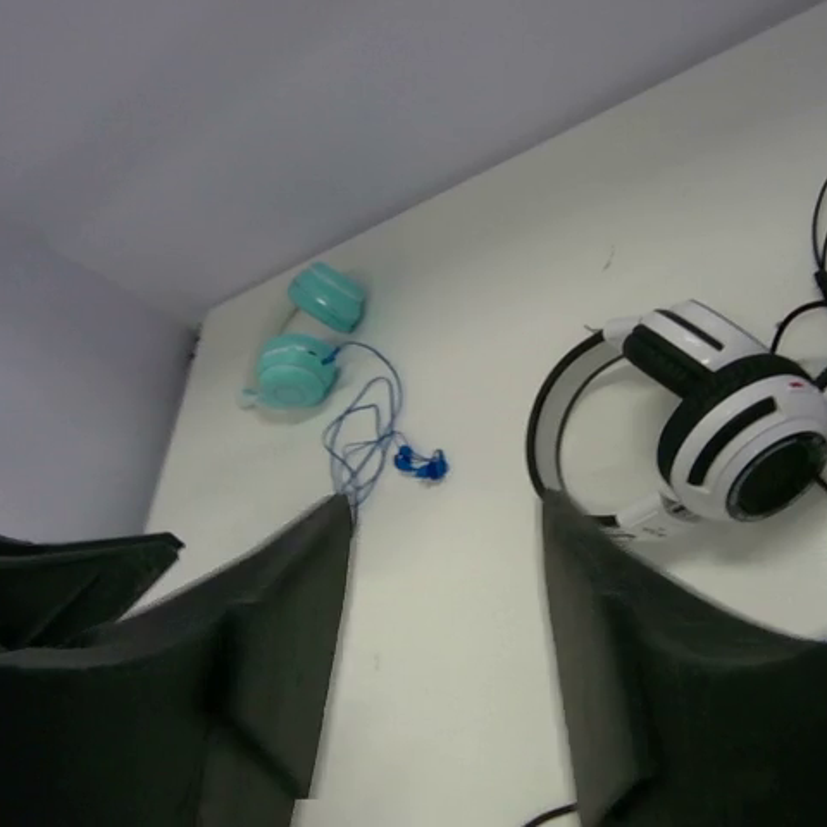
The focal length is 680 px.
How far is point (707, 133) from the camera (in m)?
0.572
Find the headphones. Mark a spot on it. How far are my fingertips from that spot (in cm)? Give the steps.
Where the fingertips would meet: pixel (446, 507), depth ≈ 14.9 cm
Headphones: pixel (297, 362), depth ≈ 69.7 cm
Ahead = object depth - fingertip depth = 69.7 - 14.9 = 54.8 cm
Right of the fingertips ≈ -17.2 cm
Down from the fingertips ≈ -7.7 cm
Distance = √(ahead² + right² + down²) = √(54.8² + (-17.2)² + (-7.7)²) = 57.9 cm
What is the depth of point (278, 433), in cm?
77.2
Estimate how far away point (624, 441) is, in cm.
50.4
